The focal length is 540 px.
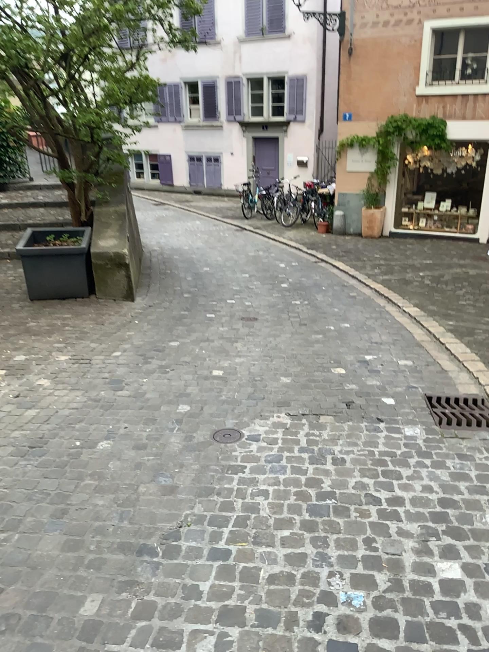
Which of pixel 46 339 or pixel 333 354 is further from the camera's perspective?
pixel 46 339

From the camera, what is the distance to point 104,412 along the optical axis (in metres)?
3.37

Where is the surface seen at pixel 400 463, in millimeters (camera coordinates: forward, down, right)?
(2713, 726, 785)

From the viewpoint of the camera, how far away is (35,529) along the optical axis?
2281 millimetres

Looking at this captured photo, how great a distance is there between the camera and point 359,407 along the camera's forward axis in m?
3.39

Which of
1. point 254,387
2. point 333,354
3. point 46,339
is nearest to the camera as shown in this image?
point 254,387

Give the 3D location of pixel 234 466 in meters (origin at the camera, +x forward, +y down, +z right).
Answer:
(2.74, 0.75, -0.05)

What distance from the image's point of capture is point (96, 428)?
3.17 m

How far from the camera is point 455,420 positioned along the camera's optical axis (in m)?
3.19

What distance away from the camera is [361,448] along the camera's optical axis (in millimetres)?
2879

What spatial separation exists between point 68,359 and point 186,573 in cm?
264

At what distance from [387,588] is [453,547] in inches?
14.5

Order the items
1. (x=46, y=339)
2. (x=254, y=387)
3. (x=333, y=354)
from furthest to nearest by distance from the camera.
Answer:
(x=46, y=339) → (x=333, y=354) → (x=254, y=387)

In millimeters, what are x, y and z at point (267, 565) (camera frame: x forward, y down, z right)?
(2045, 932, 91)

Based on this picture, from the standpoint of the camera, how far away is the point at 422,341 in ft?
15.4

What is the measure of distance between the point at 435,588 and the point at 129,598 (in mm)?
1086

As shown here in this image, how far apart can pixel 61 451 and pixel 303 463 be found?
4.26 feet

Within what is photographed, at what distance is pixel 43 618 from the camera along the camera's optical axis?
6.03 ft

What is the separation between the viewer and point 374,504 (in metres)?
2.39

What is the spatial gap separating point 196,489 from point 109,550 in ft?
1.70

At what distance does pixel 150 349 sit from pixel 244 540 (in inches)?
101

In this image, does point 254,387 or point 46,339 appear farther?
point 46,339
